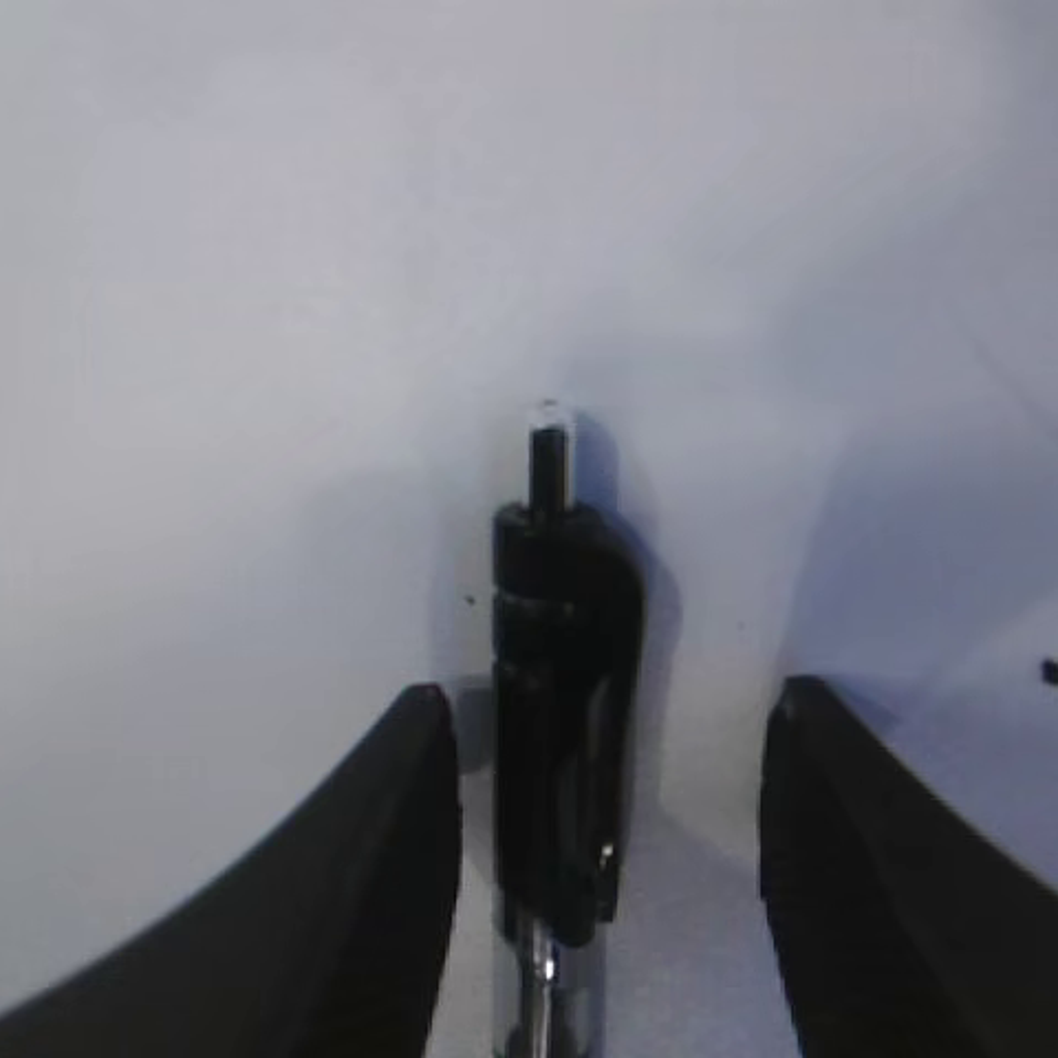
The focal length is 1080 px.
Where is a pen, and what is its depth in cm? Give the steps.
Pixel: (565, 574)
Edge pixels: (497, 729), (627, 729)
Apparent size = 627 - 497 = 130 px
Real size ≈ 1.4 cm
Depth = focal length * real size / apparent size = 1080 * 1.4 / 130 = 11.6 cm
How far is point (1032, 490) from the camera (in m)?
0.111
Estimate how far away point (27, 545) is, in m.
0.128
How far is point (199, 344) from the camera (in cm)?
11.9
